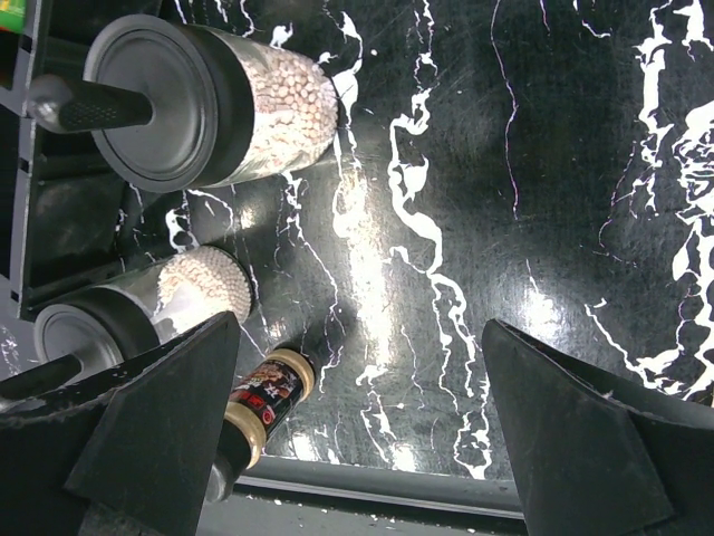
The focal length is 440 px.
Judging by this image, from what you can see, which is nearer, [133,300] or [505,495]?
[133,300]

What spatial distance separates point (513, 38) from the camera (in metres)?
0.205

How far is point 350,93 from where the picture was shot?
23.9 centimetres

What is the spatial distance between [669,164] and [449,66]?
11.4 centimetres

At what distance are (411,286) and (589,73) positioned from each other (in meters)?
0.140

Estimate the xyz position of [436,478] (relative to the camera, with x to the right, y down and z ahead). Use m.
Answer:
(0.054, 0.148, 0.313)

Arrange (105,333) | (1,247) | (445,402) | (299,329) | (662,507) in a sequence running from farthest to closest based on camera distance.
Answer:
1. (1,247)
2. (299,329)
3. (445,402)
4. (105,333)
5. (662,507)

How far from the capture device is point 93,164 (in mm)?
267

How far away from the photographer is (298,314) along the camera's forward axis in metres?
0.296

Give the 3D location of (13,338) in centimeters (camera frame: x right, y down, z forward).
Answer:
(-33.8, 6.4, 42.0)

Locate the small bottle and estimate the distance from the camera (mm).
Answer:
[262,402], 257 mm

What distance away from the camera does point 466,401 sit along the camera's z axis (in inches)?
10.74

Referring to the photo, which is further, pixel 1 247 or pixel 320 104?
pixel 1 247

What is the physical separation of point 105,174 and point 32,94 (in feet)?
0.588

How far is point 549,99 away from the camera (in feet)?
0.683

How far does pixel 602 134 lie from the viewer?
0.205m

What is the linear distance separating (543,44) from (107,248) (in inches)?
12.47

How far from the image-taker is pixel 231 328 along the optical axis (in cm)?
14.3

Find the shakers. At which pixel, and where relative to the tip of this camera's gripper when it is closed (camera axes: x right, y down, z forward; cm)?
[212, 101], offset (-5.0, -7.9, 0.2)
